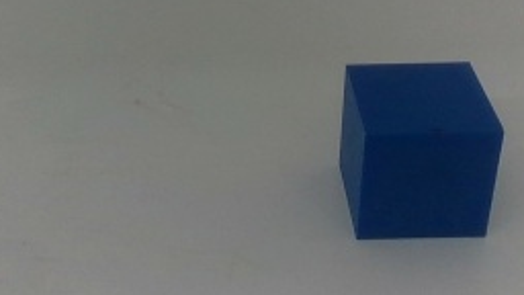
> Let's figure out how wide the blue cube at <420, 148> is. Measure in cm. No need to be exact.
around 6 centimetres
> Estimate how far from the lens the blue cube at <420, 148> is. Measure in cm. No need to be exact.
around 34 centimetres
